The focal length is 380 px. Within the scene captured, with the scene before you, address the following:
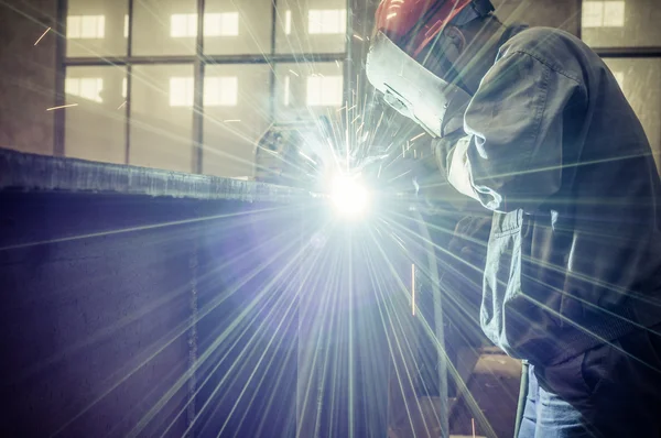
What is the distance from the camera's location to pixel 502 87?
0.92m

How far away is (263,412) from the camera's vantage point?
140 cm

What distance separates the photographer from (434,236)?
2717mm

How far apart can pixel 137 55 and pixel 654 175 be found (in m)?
5.78

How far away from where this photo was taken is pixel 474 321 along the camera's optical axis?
3189mm

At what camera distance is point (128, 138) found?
203 inches

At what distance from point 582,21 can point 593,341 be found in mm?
4745

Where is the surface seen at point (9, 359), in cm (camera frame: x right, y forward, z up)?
(-42, 49, -18)

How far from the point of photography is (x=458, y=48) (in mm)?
1198

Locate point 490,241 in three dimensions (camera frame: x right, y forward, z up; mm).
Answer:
(525, 1246, -74)

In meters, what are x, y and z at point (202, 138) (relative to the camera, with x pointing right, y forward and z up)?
(-1.64, 4.88, 1.04)

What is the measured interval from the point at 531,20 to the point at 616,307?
456 cm

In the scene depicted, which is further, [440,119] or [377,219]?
[377,219]

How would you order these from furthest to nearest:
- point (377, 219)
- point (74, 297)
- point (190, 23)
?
1. point (190, 23)
2. point (377, 219)
3. point (74, 297)

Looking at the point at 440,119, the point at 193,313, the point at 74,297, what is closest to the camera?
the point at 74,297

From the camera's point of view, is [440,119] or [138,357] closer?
[138,357]

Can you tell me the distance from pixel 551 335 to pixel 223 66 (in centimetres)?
498

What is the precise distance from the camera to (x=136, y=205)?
0.74 m

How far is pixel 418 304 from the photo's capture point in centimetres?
254

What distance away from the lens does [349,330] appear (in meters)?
1.66

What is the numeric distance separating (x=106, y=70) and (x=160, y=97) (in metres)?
0.85

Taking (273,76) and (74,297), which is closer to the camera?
(74,297)

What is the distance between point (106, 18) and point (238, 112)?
251cm
